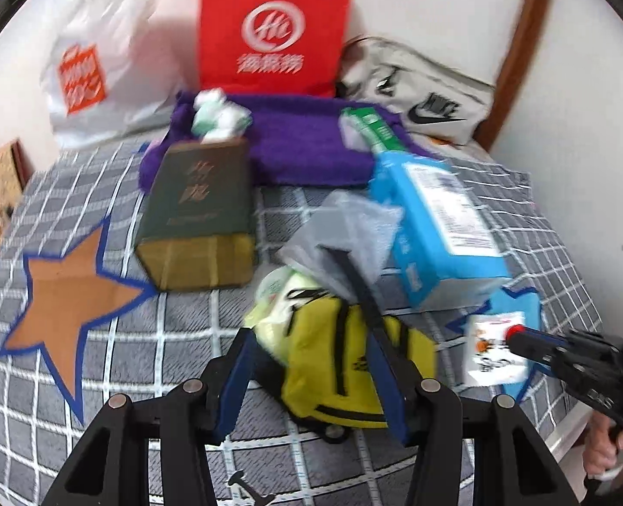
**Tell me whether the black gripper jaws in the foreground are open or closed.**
The jaws in the foreground are open.

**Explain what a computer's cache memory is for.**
It keeps frequently used data close to the processor so it can be reached faster.

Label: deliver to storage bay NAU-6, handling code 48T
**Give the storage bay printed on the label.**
NAU-6

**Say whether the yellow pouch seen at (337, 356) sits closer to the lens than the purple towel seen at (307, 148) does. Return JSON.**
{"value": true}

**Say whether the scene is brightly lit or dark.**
Brightly lit

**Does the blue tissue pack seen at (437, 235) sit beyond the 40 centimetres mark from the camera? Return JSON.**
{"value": false}

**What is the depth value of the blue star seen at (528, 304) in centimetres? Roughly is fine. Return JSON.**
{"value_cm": 22}

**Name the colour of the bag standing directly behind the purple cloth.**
Red

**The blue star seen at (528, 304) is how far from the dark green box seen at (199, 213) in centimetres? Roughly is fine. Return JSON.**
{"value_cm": 33}

